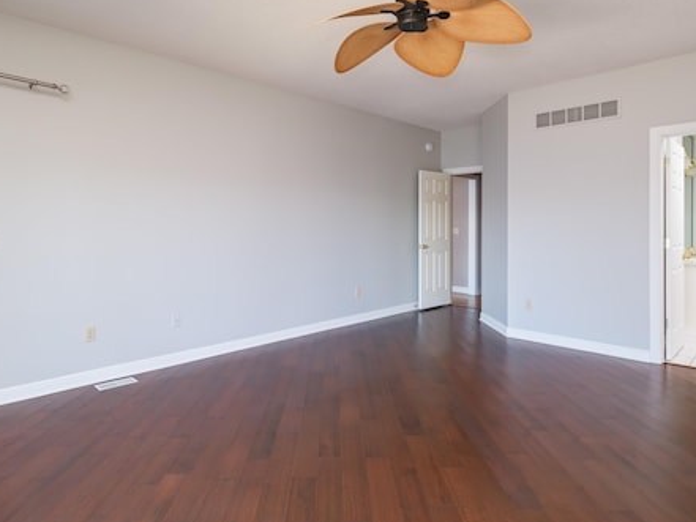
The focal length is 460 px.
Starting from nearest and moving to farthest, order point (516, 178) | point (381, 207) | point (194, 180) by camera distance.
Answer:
point (194, 180)
point (516, 178)
point (381, 207)

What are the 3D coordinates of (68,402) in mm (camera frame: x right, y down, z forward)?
(-1965, 995, 3200)

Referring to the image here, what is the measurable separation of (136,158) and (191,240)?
2.79ft

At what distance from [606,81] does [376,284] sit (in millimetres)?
3373

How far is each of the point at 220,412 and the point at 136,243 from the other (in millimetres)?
1647

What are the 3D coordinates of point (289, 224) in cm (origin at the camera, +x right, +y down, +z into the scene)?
(-65, -40, 506)

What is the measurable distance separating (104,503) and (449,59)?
9.74 ft

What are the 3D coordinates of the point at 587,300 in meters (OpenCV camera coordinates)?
(2.37, 0.39, 4.69)

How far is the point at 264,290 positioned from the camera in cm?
484

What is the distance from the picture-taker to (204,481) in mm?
2230

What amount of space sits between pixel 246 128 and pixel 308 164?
89 centimetres

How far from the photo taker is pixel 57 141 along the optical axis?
334 cm

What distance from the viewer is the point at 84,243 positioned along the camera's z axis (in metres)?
3.51

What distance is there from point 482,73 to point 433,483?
3668 millimetres

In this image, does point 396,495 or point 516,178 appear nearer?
point 396,495

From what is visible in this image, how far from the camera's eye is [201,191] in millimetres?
4240

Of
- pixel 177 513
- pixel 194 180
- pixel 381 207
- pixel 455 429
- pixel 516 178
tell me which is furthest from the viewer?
pixel 381 207

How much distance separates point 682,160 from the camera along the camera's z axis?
5.00 metres

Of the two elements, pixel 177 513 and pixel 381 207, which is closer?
pixel 177 513

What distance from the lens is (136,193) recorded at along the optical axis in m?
3.79

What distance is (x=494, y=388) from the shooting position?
3.59 meters

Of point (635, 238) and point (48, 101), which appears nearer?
point (48, 101)

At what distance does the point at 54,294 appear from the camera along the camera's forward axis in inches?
133
